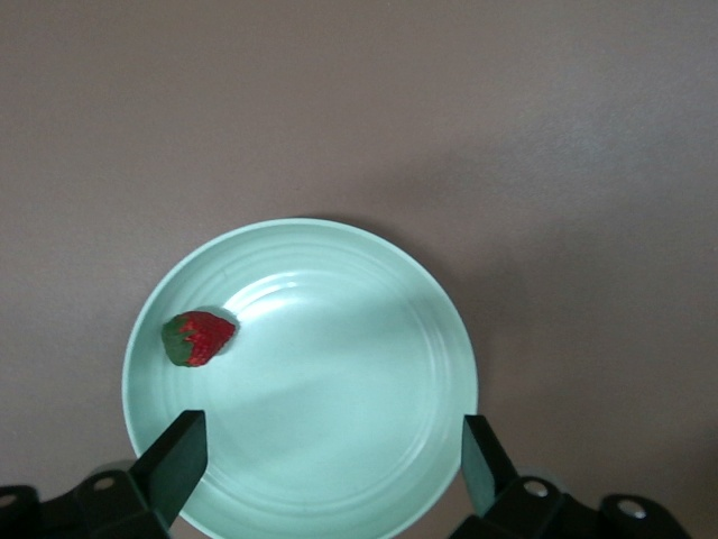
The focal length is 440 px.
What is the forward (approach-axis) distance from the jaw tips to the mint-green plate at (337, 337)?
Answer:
10.0 cm.
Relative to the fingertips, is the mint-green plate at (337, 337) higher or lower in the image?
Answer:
Higher.
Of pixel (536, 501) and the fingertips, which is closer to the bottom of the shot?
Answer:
Pixel (536, 501).
